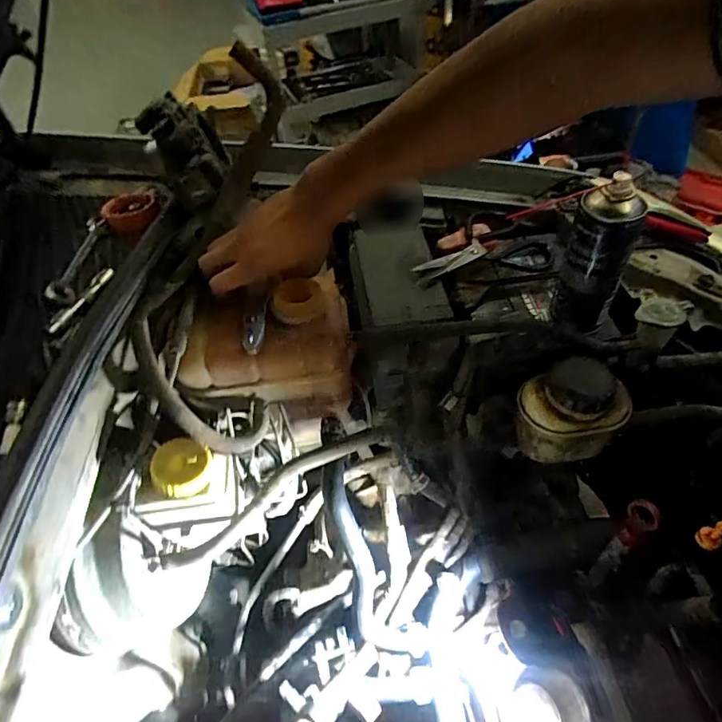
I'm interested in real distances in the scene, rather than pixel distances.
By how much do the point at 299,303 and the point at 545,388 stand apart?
0.917 ft

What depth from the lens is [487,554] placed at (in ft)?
1.931

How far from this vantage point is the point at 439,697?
0.513m

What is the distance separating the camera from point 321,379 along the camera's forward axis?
52.4cm

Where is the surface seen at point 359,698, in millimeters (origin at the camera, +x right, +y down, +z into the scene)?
(-2, 344, 490)

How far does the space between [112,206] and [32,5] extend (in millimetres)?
201

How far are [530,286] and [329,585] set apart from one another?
47.5 cm

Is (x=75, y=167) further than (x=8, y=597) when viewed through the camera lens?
Yes

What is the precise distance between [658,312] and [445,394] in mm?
287

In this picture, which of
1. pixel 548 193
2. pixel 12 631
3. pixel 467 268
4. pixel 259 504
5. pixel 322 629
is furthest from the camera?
pixel 548 193

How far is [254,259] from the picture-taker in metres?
0.522

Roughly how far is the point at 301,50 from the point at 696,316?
1.949 ft

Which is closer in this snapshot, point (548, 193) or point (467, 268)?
point (467, 268)

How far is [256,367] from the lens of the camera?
50.5cm

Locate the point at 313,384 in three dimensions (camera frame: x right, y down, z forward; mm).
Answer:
(-51, 26, 527)

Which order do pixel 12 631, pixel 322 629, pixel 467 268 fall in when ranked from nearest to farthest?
pixel 12 631, pixel 322 629, pixel 467 268

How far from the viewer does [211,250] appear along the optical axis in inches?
19.96

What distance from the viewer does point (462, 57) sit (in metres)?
0.382

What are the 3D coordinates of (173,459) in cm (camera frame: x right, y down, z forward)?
(-16.7, 8.8, 43.6)

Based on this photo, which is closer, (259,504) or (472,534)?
(259,504)

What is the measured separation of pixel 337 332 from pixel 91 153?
0.438m

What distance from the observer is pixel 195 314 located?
1.748 feet

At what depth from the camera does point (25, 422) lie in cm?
36.4
